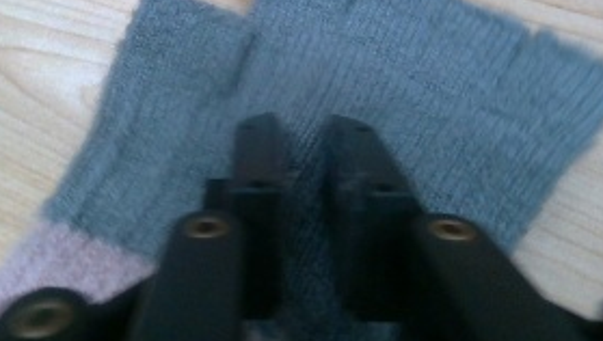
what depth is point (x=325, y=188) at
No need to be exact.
10 cm.
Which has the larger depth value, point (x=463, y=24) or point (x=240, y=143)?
Point (x=463, y=24).
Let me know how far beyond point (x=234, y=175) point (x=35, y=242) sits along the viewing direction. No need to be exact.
3 cm.
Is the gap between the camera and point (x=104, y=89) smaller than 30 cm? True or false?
True.
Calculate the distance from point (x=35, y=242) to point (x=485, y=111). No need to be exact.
11 cm.
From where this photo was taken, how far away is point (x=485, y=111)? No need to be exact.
11 cm.
